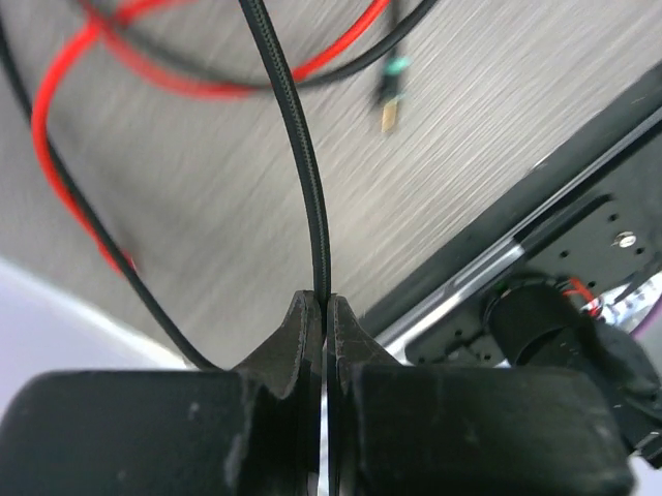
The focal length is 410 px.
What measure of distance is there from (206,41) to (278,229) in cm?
12.8

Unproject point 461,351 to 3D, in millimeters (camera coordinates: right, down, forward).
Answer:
(113, 88, 353)

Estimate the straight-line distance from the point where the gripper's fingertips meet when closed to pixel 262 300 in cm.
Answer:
18.6

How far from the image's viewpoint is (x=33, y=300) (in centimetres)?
32.4

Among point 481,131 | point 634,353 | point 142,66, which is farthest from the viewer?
point 481,131

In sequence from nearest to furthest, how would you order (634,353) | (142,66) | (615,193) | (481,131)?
(634,353), (142,66), (481,131), (615,193)

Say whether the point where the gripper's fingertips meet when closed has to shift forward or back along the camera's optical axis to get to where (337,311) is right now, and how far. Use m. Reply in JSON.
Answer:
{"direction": "back", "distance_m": 0.030}

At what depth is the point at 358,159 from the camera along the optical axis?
273 millimetres

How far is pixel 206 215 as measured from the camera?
290mm

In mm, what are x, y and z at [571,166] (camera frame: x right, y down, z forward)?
(169, -59, 284)

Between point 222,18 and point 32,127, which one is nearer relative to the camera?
point 222,18

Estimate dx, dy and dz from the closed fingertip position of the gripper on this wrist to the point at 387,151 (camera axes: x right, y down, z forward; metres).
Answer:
(0.040, -0.084, 0.121)

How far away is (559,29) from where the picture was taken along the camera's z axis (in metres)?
0.238

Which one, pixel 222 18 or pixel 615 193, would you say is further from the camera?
pixel 615 193

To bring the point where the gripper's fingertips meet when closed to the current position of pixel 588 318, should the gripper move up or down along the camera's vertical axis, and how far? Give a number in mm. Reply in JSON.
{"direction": "down", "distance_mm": 22}

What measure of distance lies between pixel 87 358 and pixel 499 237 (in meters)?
0.365

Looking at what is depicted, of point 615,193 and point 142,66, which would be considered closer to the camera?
point 142,66

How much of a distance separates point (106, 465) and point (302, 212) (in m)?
0.265

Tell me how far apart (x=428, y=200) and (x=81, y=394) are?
0.901 feet

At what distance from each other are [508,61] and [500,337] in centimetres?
18.8

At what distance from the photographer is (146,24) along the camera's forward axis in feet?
0.760

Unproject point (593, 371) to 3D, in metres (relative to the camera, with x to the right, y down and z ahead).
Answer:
(0.130, 0.060, 0.199)

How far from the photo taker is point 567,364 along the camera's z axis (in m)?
0.209

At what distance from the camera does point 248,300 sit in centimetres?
32.6

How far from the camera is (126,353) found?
356mm

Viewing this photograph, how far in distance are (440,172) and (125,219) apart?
0.739 feet

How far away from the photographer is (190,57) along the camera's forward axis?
241 millimetres
